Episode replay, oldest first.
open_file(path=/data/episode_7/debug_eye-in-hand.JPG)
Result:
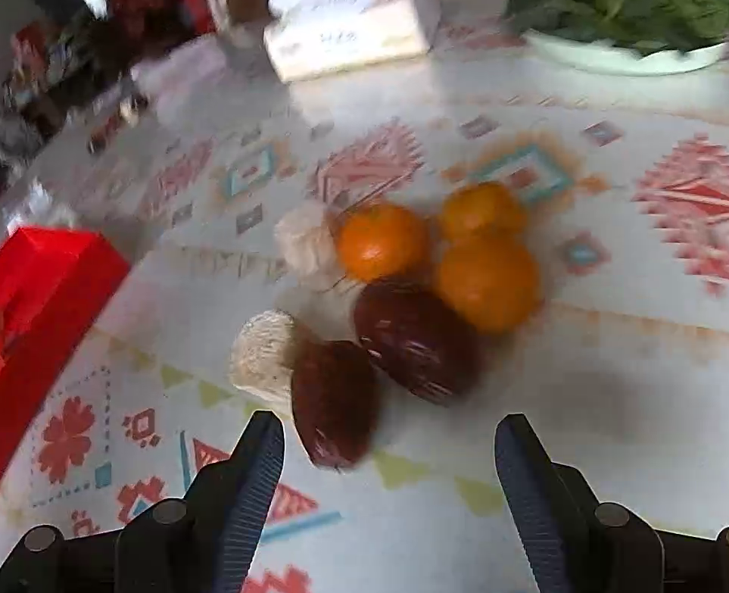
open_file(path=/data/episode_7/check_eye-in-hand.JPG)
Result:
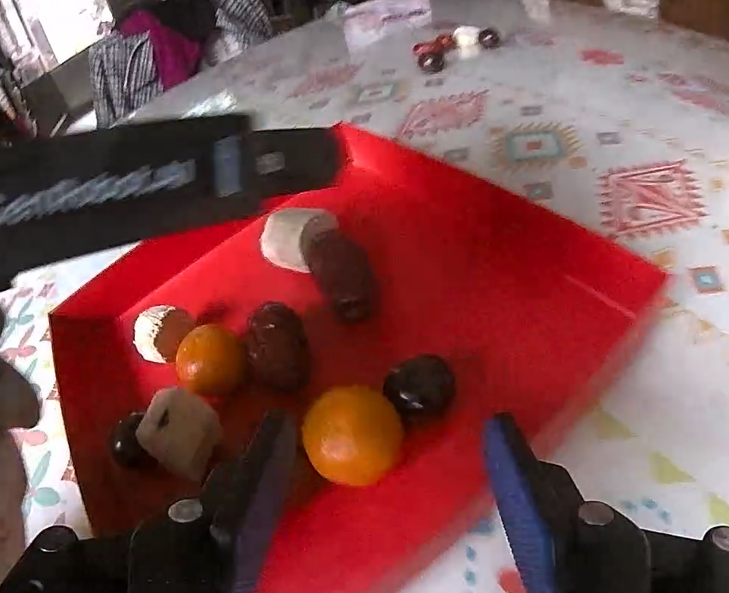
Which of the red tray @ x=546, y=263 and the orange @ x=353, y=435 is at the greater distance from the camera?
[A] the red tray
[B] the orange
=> A
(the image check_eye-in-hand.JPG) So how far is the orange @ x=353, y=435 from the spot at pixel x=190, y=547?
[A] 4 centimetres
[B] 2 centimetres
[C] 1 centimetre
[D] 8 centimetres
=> D
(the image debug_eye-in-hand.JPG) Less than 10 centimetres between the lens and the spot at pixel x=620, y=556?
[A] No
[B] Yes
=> B
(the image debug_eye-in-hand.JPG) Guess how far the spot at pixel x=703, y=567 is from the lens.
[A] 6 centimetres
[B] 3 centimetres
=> A
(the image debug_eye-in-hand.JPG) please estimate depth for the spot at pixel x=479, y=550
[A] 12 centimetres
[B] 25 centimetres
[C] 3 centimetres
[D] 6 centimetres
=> A
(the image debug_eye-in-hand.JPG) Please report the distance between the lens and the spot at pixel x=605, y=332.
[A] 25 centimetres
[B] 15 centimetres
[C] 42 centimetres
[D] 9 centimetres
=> B
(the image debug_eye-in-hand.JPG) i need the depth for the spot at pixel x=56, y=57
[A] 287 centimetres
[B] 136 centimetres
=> A
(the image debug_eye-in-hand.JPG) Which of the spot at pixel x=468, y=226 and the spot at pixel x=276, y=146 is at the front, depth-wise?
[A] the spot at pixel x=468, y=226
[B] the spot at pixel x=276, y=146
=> A
